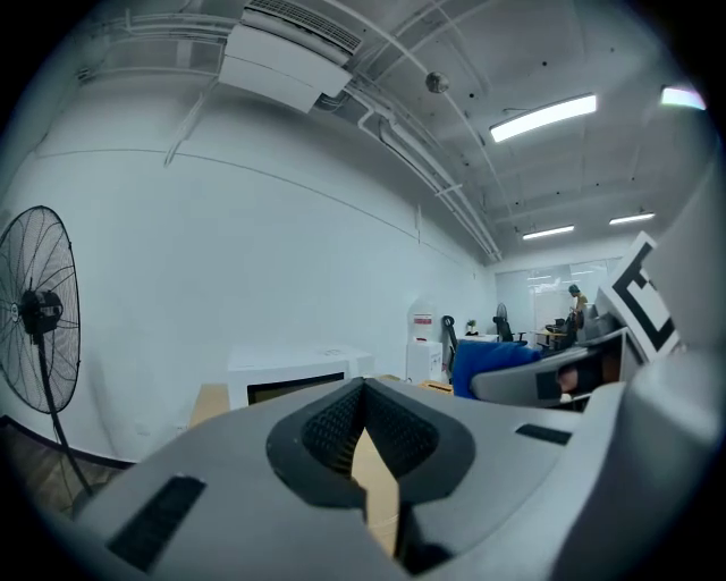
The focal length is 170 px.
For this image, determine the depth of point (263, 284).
From where the picture was taken, point (263, 284) is about 102 cm away.

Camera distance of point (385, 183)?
Point (385, 183) appears at a camera distance of 194 cm.

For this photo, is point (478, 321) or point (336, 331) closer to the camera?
In the depth comparison of point (478, 321) and point (336, 331), the closer one is point (336, 331).

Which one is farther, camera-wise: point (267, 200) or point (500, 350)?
Seen from the camera, of point (267, 200) and point (500, 350) the further one is point (267, 200).

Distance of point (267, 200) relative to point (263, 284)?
The segment joining point (263, 284) and point (267, 200) has a length of 63 cm.

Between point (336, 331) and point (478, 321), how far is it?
The actual distance between point (478, 321) and point (336, 331) is close to 351 cm.

